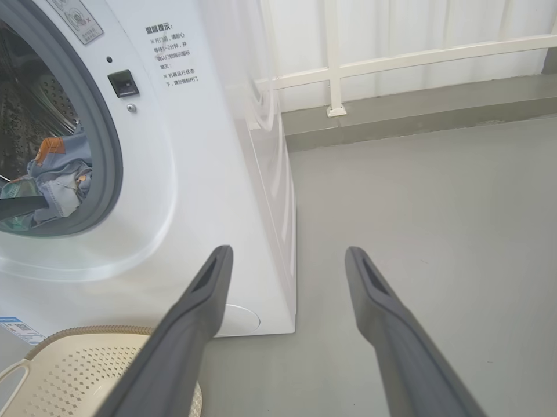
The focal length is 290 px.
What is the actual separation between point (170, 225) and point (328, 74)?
2.522 ft

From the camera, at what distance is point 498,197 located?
62.5 centimetres

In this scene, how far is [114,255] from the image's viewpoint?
0.396m

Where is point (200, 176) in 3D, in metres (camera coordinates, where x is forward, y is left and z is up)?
(0.288, 0.078, 0.032)

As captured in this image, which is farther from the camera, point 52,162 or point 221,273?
point 52,162

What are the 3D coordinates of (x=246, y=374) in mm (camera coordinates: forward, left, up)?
(453, 50, -266)

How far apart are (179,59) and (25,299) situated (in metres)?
0.486

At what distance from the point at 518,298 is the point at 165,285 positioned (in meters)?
0.553

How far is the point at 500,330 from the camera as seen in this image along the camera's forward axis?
1.370 feet

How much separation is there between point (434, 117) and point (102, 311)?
97.2 centimetres

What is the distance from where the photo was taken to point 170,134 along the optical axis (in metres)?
0.262

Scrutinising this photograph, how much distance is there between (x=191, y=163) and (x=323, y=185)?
54.7 cm

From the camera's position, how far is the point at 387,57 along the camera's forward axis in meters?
0.879

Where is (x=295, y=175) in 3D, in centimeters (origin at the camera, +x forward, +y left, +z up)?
(83.9, -5.3, 9.5)

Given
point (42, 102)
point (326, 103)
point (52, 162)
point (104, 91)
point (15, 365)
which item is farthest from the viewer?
point (326, 103)

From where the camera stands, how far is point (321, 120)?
0.958 m

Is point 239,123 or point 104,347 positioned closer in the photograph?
point 239,123

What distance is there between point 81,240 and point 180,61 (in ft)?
0.985

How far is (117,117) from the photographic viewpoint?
27.4 centimetres

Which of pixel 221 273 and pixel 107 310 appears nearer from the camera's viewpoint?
pixel 221 273

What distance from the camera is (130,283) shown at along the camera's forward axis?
0.408 meters

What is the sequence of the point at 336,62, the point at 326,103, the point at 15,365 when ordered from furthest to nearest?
the point at 326,103 → the point at 336,62 → the point at 15,365

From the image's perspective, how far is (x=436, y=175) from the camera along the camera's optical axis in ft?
2.364
